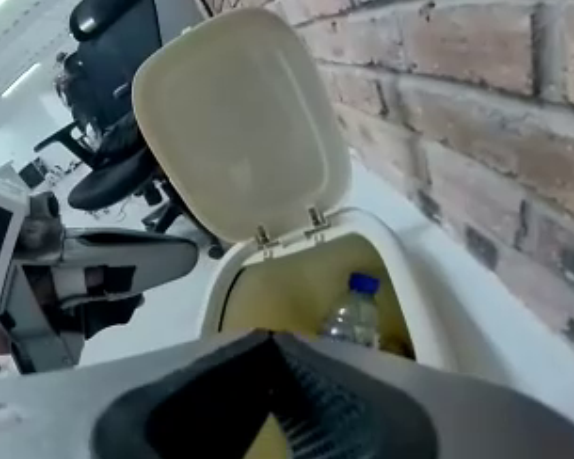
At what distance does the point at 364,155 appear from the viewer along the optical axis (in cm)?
42.4

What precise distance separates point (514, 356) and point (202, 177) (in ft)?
1.122

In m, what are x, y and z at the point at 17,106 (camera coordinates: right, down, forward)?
(-4.899, -2.083, 3.599)

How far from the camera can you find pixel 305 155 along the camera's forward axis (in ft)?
0.928

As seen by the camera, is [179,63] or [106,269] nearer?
[106,269]

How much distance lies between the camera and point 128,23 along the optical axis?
88.4 centimetres

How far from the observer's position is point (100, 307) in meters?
0.206

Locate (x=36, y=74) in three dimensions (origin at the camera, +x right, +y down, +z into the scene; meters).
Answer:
(-4.466, -2.625, 3.514)

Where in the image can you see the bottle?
(356,313)

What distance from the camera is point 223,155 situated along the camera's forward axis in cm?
28.1

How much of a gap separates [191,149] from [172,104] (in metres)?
0.050

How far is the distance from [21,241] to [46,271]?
2.5cm

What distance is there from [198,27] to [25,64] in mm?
6096

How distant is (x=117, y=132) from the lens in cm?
94.5

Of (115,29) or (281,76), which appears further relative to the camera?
(115,29)

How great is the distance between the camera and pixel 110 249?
0.562ft

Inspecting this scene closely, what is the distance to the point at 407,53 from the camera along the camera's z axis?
0.618 ft

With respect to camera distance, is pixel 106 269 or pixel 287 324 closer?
pixel 106 269
